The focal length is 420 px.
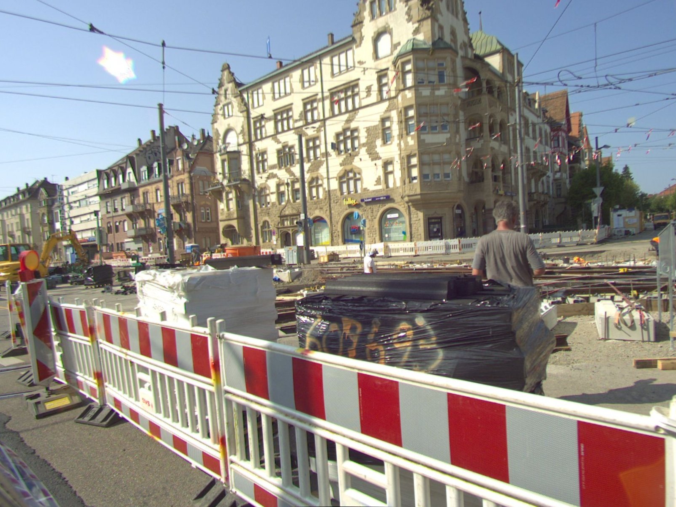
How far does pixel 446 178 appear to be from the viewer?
113ft

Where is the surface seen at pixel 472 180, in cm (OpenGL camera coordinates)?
(1218, 645, -3788)

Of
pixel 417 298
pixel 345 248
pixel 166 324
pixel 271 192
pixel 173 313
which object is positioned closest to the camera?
pixel 166 324

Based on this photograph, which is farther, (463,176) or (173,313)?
(463,176)

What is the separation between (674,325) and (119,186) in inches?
2899

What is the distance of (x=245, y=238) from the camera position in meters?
47.5

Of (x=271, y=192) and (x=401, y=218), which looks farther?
(x=271, y=192)

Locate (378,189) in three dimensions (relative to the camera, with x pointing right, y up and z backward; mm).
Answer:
(3442, 5322, -35919)

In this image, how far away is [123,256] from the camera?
193ft

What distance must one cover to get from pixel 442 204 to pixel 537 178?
1134 inches

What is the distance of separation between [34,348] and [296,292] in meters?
7.99

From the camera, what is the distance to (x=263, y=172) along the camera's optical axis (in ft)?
150

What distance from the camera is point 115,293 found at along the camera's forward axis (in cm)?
1929

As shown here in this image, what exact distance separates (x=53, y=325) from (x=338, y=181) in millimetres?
30239

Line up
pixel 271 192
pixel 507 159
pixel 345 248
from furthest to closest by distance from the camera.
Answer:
pixel 271 192, pixel 507 159, pixel 345 248

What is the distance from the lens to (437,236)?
38.1 m

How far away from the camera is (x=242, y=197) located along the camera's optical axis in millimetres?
47387

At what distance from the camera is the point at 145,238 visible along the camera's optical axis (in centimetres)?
6167

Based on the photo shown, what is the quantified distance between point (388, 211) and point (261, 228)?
16512 mm

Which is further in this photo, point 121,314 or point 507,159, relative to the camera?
point 507,159

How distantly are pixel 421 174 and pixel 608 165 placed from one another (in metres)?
35.7

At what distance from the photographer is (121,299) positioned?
642 inches

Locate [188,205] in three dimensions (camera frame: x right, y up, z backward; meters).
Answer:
(-19.34, 6.10, -54.84)
